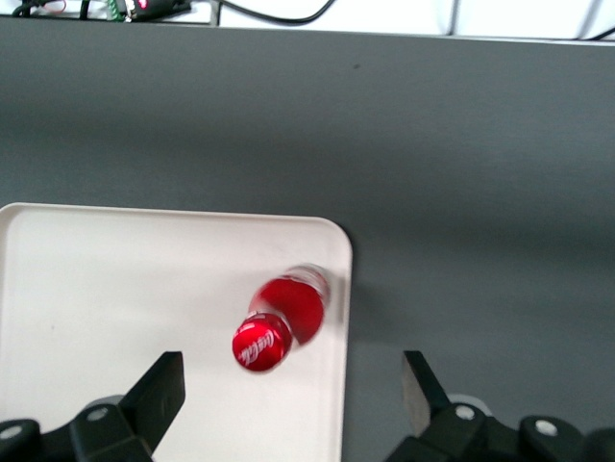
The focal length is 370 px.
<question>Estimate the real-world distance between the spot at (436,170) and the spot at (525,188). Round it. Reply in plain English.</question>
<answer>The distance separating the spot at (436,170) and the spot at (525,188) is roughly 0.08m.</answer>
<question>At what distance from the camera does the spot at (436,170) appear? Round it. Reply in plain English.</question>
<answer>Looking through the camera, the spot at (436,170) is about 0.36m away.</answer>
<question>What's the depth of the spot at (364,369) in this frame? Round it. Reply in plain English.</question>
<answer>The depth of the spot at (364,369) is 0.36m.</answer>
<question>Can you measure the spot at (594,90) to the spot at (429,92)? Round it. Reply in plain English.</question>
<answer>The actual distance between the spot at (594,90) and the spot at (429,92) is close to 0.15m.</answer>
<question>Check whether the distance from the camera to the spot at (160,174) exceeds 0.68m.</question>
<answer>No</answer>
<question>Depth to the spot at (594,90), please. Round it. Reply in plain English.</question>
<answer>The spot at (594,90) lies at roughly 0.35m from the camera.</answer>
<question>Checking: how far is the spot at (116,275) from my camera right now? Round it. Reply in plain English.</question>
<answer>The range from the camera to the spot at (116,275) is 0.38m.</answer>
